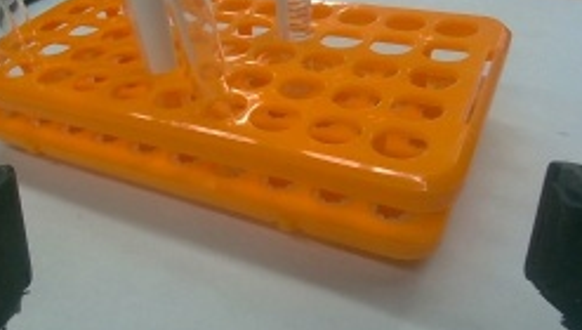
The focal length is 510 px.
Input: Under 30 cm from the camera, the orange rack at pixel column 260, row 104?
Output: Yes.
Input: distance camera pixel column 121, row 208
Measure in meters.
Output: 0.226 m.
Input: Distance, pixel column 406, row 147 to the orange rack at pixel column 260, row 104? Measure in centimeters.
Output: 5.6 cm.
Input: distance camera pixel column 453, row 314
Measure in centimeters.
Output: 17.5 cm.
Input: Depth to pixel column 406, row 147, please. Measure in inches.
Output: 7.0 in.
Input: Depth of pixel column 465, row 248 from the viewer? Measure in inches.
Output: 7.8 in.
